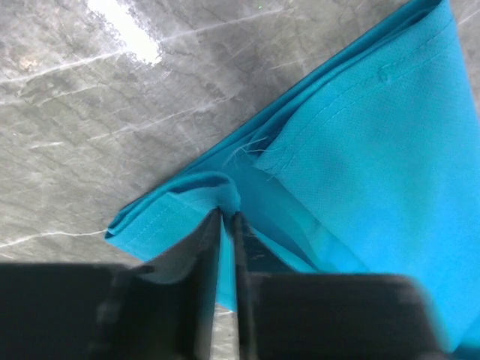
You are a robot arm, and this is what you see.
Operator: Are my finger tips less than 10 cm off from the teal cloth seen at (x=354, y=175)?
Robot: yes
